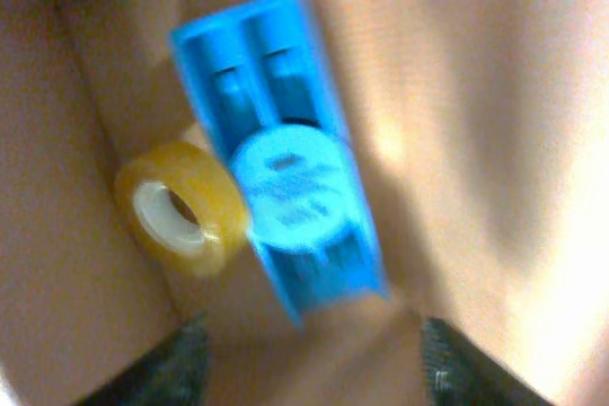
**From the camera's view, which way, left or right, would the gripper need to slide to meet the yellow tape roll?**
left

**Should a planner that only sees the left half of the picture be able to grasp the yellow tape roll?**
yes

